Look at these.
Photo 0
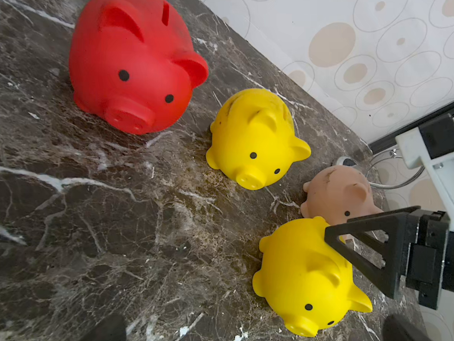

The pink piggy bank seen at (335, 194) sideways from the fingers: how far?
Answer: It comes to 12.4 centimetres right.
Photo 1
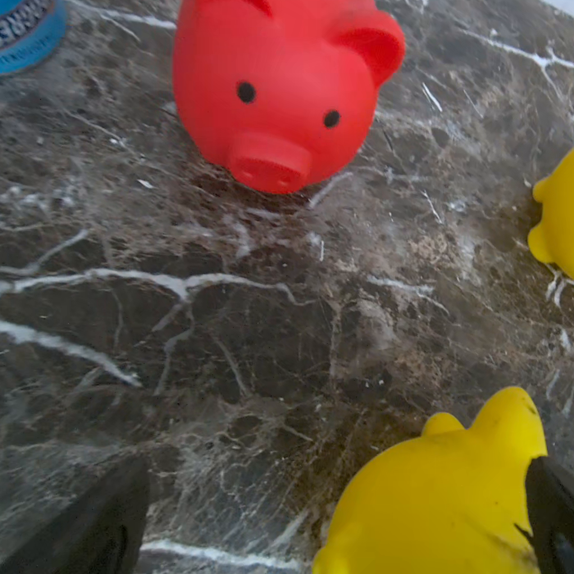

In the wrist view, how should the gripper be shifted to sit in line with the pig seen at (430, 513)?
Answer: About 3.1 centimetres right and 3.4 centimetres down.
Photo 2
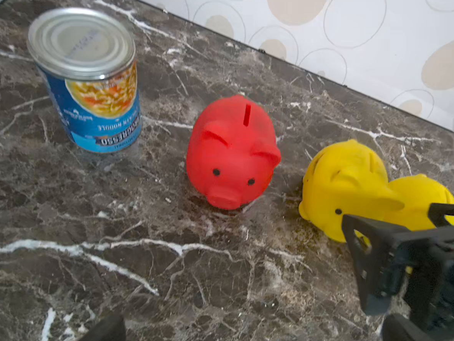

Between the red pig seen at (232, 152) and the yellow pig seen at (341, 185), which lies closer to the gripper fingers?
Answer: the red pig
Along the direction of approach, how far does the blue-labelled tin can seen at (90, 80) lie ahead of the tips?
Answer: About 17.5 centimetres along the axis.
